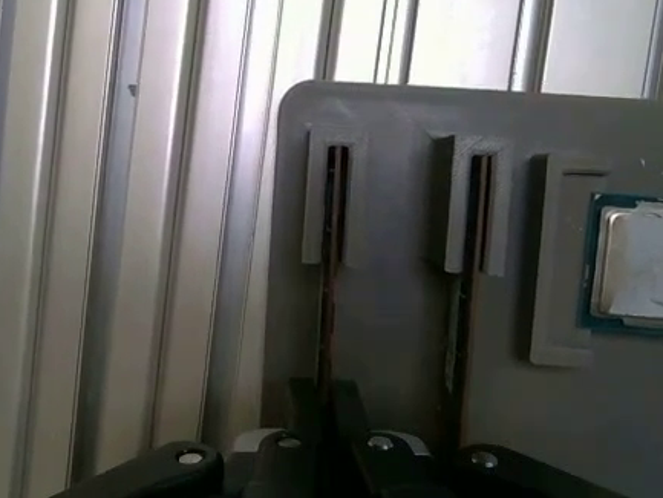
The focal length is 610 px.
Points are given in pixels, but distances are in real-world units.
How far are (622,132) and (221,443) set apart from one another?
0.481 ft

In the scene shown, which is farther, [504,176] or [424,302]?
[424,302]

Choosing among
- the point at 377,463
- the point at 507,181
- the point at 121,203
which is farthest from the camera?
the point at 121,203

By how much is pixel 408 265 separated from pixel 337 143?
0.133 feet

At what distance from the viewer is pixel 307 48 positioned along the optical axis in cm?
17.3

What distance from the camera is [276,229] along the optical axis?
0.173 m

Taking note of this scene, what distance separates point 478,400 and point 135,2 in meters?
0.153

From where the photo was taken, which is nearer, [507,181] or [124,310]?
[507,181]

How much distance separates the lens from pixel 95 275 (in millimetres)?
177

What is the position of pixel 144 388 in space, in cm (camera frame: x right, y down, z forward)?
(-5.7, 4.2, 18.1)

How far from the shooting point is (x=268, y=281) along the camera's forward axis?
17.5 centimetres

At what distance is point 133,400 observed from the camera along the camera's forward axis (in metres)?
0.182

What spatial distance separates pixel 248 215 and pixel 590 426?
0.381ft

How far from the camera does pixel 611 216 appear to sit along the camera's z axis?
164mm

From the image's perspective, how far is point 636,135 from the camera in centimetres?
17.3

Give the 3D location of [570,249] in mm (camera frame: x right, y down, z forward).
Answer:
(64, 0, 168)

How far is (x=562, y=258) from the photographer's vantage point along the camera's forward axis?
0.554ft
